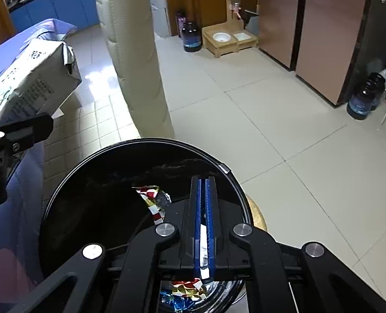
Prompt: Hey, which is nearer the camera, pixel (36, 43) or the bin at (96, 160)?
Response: Pixel (36, 43).

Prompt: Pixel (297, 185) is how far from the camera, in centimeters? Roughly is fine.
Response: 95 centimeters.

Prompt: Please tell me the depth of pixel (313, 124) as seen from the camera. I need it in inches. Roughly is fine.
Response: 45 inches.

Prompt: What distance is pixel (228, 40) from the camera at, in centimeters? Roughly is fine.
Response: 160 centimeters.

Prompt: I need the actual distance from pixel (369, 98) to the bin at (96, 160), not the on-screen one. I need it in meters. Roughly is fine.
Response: 1.40 meters.

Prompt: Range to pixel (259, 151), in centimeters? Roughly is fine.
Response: 108 centimeters.

